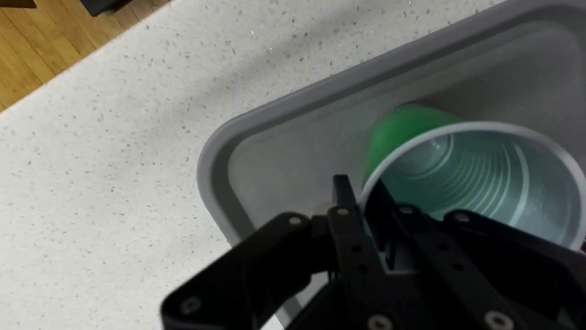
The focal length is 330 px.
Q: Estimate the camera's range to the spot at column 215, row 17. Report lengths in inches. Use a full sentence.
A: The camera is separated from the spot at column 215, row 17 by 8.7in.
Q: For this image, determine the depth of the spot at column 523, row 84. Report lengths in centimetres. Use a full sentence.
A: From where the picture was taken, the spot at column 523, row 84 is about 23.5cm away.
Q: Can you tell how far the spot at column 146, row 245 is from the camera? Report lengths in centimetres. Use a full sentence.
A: The z-distance from the camera to the spot at column 146, row 245 is 30.1cm.
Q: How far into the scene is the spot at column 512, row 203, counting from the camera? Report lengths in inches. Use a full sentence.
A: Looking through the camera, the spot at column 512, row 203 is about 6.9in away.
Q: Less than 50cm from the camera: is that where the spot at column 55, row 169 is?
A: yes
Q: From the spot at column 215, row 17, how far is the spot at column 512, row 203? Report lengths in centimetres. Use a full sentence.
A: The 3D distance between the spot at column 215, row 17 and the spot at column 512, row 203 comes to 20.8cm.
